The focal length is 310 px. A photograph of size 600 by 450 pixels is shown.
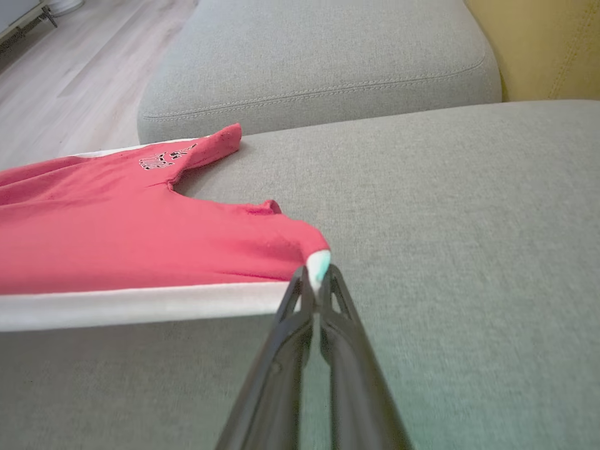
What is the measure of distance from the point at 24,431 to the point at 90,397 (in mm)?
44

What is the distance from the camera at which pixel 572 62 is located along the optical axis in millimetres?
344

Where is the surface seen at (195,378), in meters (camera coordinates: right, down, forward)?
(-0.059, 0.086, 0.169)

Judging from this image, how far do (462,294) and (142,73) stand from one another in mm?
1673

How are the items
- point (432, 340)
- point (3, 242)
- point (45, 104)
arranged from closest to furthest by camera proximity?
point (432, 340), point (3, 242), point (45, 104)

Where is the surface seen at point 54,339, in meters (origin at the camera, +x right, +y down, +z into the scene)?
(-0.164, 0.077, 0.203)

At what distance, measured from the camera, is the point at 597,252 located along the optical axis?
0.573 ft

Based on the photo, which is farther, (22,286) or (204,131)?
(204,131)

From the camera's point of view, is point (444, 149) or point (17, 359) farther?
point (444, 149)

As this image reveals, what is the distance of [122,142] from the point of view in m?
1.118

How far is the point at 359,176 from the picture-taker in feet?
0.828

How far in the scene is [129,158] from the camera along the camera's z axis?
0.299m

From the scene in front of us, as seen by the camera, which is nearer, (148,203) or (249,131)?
(148,203)

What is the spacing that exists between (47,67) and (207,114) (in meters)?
2.016

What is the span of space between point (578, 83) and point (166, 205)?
469 millimetres

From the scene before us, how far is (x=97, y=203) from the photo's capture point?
249mm

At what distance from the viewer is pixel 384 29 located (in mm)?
454

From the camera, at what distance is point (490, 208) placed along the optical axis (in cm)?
20.7

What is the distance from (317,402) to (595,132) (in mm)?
311

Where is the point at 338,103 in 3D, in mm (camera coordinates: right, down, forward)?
(53, -166, 434)

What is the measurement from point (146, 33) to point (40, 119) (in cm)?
76.8

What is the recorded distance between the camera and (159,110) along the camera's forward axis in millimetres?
486

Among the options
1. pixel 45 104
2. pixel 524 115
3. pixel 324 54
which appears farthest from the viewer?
pixel 45 104
